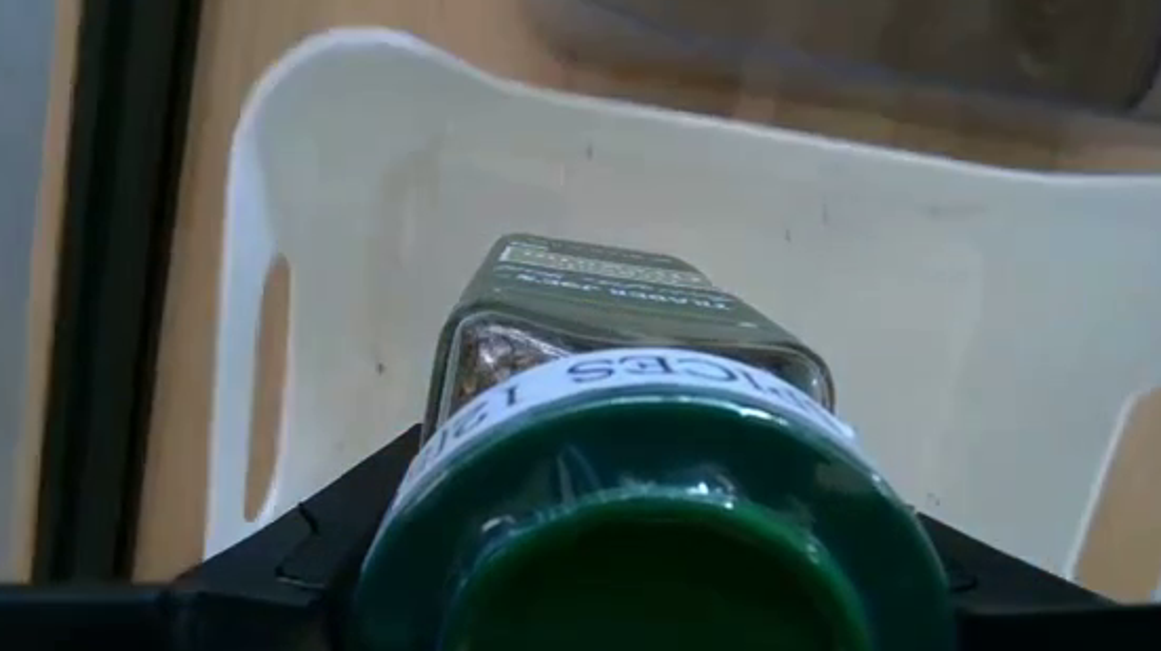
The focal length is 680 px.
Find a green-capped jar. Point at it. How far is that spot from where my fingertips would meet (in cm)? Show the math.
Where the fingertips would meet: pixel (579, 455), depth ≈ 11.0 cm
Green-capped jar: pixel (652, 548), depth ≈ 4.9 cm
Ahead = object depth − fingertip depth = 4.9 − 11.0 = -6.1 cm
Right of the fingertips ≈ 0.0 cm
Down from the fingertips ≈ -0.4 cm
Total distance = √(ahead² + right² + down²) = √((-6.1)² + 0.0² + (-0.4)²) = 6.1 cm
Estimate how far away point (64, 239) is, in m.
0.18
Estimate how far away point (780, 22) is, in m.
0.18
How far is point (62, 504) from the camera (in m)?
0.20
